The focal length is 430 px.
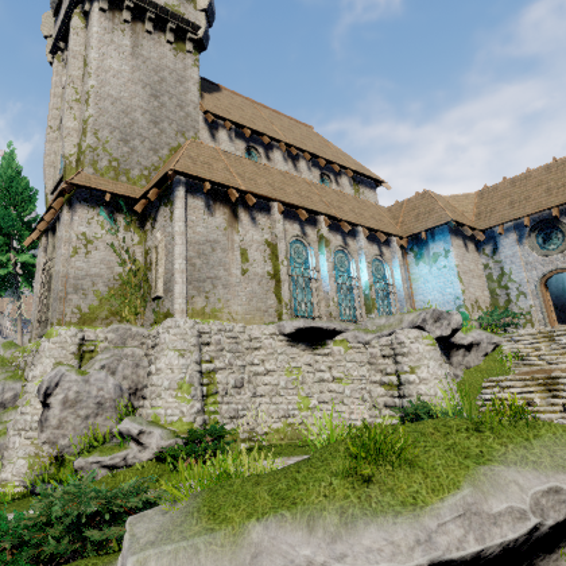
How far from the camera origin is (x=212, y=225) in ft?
56.7

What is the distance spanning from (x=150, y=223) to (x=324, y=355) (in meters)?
9.08

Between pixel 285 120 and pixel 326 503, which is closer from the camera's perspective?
pixel 326 503

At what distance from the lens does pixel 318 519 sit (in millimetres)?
4781

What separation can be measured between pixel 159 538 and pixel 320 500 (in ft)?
6.17

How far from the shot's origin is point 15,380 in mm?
16840

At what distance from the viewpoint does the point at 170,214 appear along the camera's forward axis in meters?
16.6

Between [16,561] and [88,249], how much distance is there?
12359 mm

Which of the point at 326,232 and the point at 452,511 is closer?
the point at 452,511

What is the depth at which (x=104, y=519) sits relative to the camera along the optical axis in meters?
6.87

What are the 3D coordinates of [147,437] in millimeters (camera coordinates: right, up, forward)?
(-3759, -4205, 11763)

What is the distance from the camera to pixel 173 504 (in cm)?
563

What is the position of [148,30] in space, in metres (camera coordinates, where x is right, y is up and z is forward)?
(-6.93, 13.04, 20.97)

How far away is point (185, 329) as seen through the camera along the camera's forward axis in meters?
14.5

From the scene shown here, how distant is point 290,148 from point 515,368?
1655 cm

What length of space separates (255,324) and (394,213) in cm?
1472

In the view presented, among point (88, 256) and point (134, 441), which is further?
point (88, 256)

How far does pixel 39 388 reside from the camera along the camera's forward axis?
1290cm

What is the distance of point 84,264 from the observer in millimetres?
16355

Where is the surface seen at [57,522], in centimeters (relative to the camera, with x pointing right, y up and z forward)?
(-345, -362, 644)

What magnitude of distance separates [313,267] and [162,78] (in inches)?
485

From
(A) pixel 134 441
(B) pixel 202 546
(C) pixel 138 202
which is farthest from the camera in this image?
(C) pixel 138 202

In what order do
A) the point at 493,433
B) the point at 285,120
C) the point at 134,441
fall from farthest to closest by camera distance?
the point at 285,120 > the point at 134,441 > the point at 493,433
